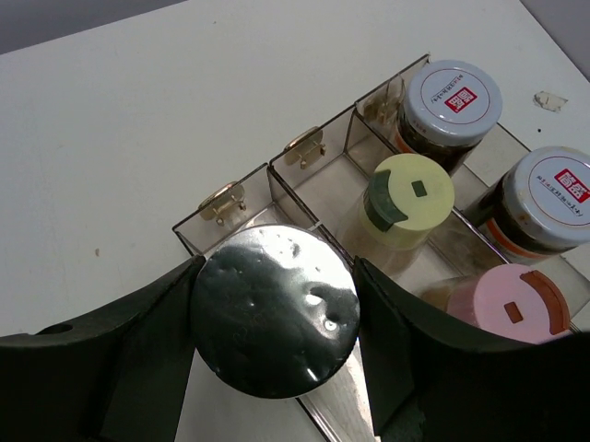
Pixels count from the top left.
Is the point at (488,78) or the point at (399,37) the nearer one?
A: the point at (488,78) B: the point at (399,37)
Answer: A: the point at (488,78)
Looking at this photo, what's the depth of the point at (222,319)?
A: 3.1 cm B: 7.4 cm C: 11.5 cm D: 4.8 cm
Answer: C: 11.5 cm
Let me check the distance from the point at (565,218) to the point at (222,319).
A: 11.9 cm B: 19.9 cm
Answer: B: 19.9 cm
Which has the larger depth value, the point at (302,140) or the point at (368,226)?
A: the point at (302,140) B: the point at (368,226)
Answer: A: the point at (302,140)
